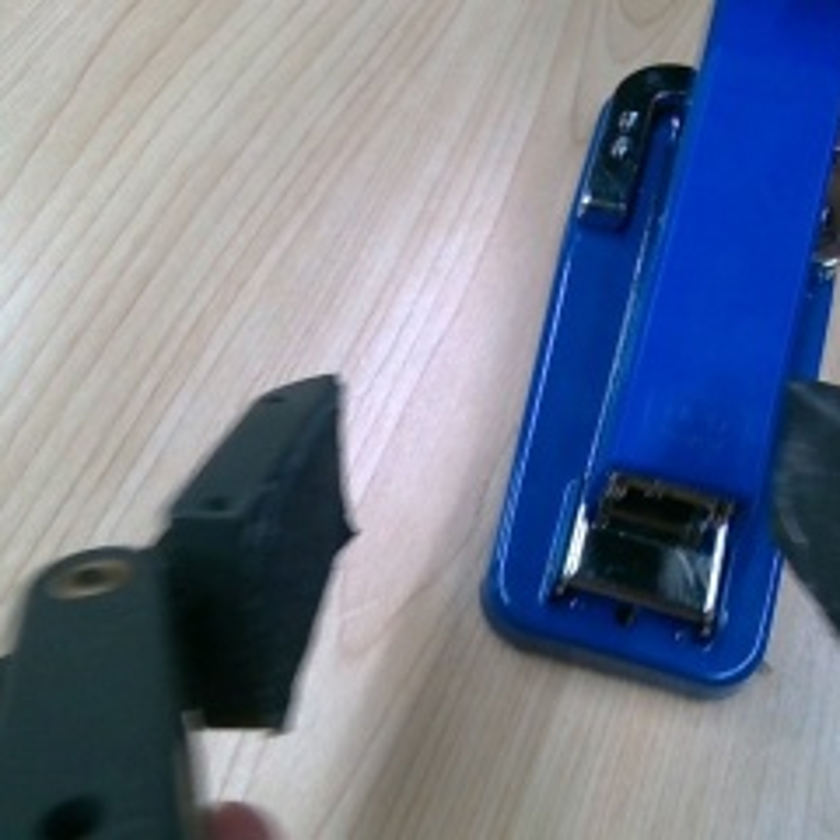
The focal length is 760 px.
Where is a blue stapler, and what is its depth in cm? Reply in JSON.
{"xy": [628, 586], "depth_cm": 12.3}
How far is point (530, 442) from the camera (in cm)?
14.0
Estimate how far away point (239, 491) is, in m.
0.073
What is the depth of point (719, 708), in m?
0.130
